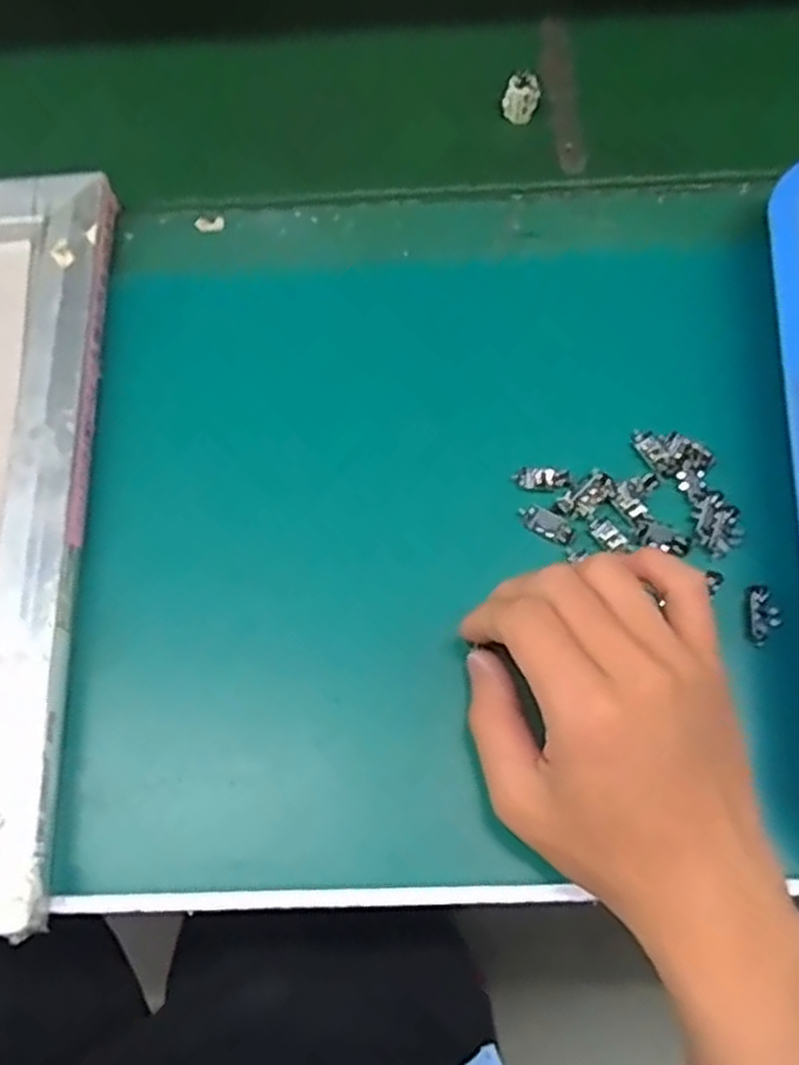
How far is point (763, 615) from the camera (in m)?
0.35
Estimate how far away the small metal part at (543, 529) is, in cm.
37.6
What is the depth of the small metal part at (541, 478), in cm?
38.5
